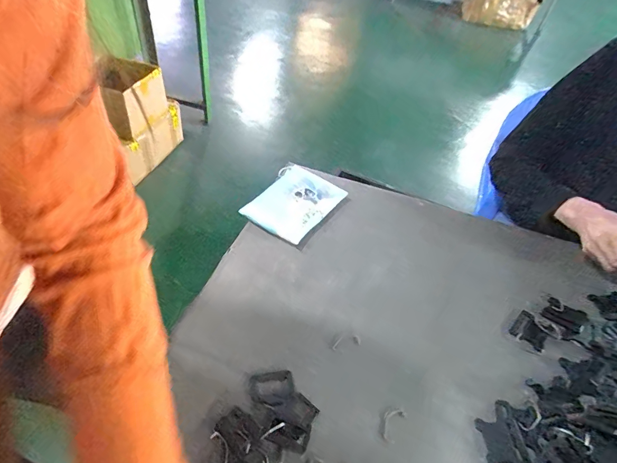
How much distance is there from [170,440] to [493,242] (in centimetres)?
63.5

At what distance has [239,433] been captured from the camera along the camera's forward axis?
0.433 meters

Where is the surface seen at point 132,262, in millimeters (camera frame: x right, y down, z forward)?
(-123, 22, 262)

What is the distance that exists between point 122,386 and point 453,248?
0.570 metres

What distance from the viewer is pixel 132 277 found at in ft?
0.852

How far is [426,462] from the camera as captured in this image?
17.66 inches

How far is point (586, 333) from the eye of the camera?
59.7 centimetres

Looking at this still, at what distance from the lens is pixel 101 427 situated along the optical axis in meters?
0.220

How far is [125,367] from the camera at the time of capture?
0.771 ft

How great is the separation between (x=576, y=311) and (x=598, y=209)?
193mm

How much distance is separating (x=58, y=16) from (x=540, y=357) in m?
0.643

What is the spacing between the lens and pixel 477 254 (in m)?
0.683

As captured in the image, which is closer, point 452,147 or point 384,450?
point 384,450

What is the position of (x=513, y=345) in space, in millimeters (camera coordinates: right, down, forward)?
(279, 158, 572)

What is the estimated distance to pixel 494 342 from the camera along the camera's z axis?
57.0 cm

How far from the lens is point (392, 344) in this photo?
0.541 m

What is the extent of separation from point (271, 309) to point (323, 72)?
2426 millimetres

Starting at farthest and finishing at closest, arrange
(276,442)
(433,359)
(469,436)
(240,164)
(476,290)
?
(240,164) > (476,290) > (433,359) > (469,436) > (276,442)

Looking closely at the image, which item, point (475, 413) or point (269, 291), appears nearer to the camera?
point (475, 413)

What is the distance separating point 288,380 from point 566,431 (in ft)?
1.039

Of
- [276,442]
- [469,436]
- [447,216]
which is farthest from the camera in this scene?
[447,216]

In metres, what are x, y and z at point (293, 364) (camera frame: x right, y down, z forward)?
(-0.020, 0.171, 0.502)

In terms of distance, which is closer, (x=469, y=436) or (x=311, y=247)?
(x=469, y=436)
